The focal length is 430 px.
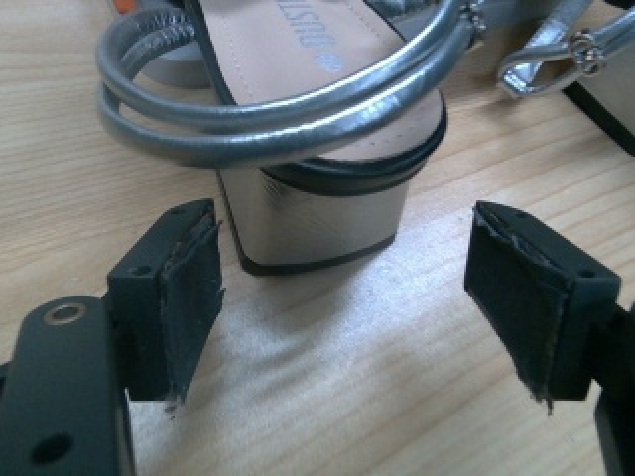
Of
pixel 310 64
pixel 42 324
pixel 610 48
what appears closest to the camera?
pixel 42 324

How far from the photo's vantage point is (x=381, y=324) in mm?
124

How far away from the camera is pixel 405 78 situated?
8.6 cm

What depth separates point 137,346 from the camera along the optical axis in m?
0.07

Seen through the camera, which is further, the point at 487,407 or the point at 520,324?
the point at 487,407

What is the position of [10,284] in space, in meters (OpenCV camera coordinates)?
(-0.082, 0.012, 0.113)

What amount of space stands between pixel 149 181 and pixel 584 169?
6.46 inches

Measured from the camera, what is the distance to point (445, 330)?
0.415 ft

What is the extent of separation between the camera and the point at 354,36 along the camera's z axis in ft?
0.36

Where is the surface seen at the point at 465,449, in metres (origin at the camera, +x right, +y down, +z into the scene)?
(0.038, 0.054, 0.110)

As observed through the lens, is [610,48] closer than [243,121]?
No

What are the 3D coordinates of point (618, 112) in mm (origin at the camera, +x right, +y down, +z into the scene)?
(126, -53, 179)

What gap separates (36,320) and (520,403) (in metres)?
0.12

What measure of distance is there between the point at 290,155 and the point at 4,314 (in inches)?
3.45

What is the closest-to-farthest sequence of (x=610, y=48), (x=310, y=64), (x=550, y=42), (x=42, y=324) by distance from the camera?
1. (x=42, y=324)
2. (x=310, y=64)
3. (x=610, y=48)
4. (x=550, y=42)

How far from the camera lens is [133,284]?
0.226 feet

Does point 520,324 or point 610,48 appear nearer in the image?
point 520,324

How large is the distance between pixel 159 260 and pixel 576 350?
0.07 metres

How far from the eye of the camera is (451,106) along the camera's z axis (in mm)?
178

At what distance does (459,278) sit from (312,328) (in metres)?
0.05

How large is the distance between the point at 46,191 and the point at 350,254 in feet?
0.31

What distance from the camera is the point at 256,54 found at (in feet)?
0.34

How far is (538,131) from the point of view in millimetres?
178
